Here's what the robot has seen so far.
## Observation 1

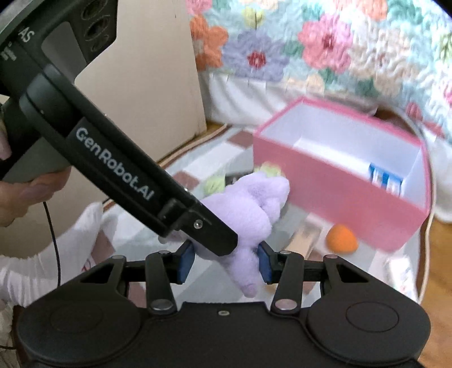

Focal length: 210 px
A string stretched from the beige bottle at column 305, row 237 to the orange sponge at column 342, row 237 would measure 55 millimetres.
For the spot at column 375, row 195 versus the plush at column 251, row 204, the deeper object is the spot at column 375, row 195.
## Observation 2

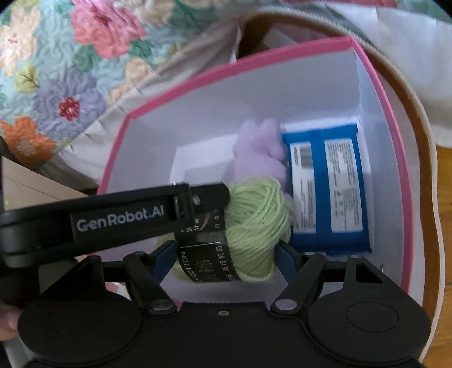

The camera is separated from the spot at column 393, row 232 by 94 millimetres.
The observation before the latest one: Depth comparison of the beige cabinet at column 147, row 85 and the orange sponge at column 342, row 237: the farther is the beige cabinet.
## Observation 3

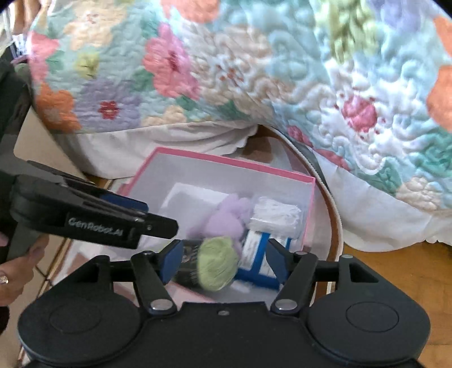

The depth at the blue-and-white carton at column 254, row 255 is 321 millimetres.
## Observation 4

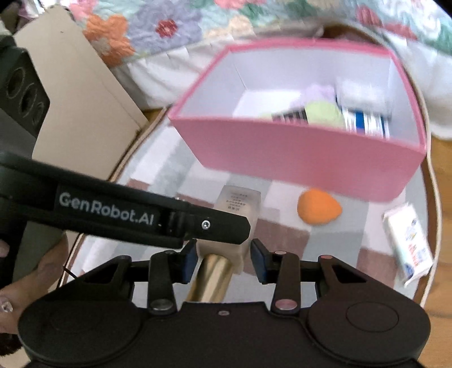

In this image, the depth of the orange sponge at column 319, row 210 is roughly 202 millimetres.
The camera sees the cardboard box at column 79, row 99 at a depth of 299 millimetres.
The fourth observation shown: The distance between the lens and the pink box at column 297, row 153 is 198 millimetres.
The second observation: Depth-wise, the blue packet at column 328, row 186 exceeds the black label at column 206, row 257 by 59 millimetres.
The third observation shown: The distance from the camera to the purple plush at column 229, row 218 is 341 millimetres.
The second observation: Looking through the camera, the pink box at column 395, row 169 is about 87 millimetres away.
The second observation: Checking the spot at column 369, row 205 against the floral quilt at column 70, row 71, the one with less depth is the spot at column 369, row 205.
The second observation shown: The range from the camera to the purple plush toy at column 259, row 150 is 205 millimetres.
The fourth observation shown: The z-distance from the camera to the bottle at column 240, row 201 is 154 millimetres.
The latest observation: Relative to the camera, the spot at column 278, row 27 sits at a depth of 287 millimetres.
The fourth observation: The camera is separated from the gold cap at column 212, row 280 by 113 millimetres.
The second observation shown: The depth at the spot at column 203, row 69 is 272 millimetres.
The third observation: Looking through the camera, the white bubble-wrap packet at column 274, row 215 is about 326 millimetres away.
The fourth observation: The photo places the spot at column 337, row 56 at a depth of 233 millimetres.
